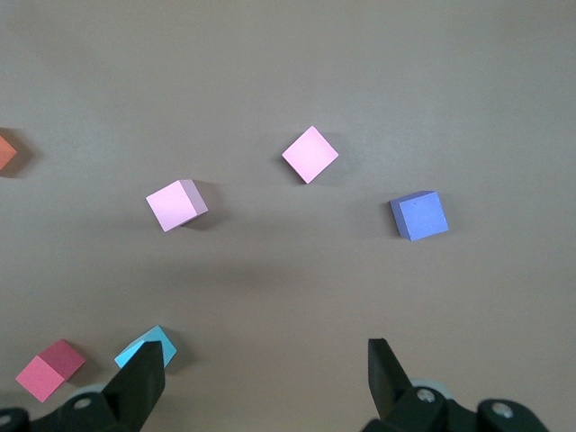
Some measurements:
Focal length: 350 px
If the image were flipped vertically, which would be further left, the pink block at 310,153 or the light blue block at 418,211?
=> the pink block
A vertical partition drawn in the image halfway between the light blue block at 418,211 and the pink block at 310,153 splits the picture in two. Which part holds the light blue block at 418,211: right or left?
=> right
